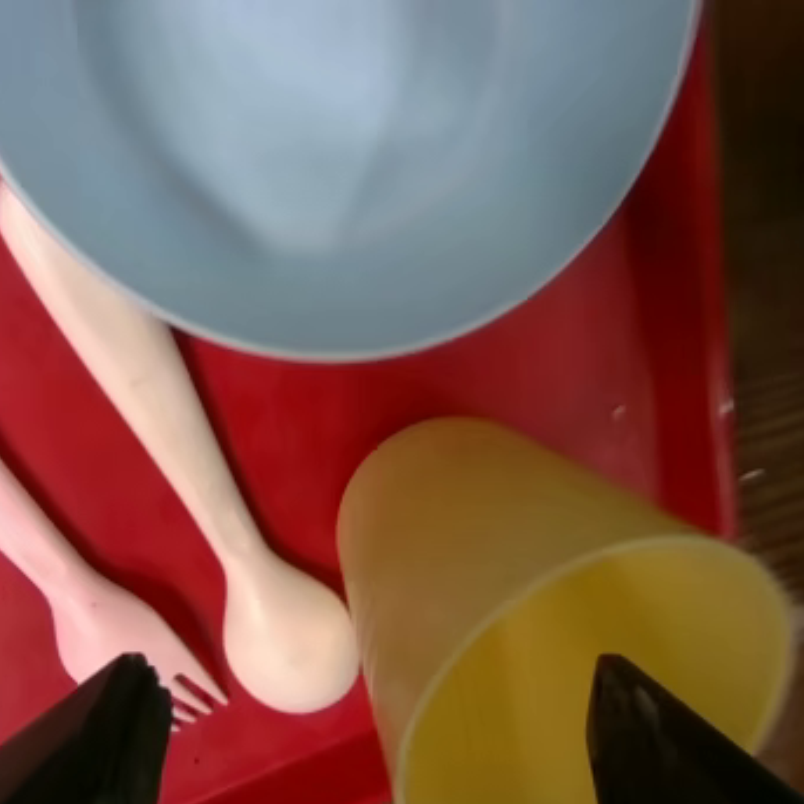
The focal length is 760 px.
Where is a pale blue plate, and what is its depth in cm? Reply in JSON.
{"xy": [334, 167], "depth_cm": 16.5}
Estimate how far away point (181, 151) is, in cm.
15.3
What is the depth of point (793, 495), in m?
0.25
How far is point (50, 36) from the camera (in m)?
0.13
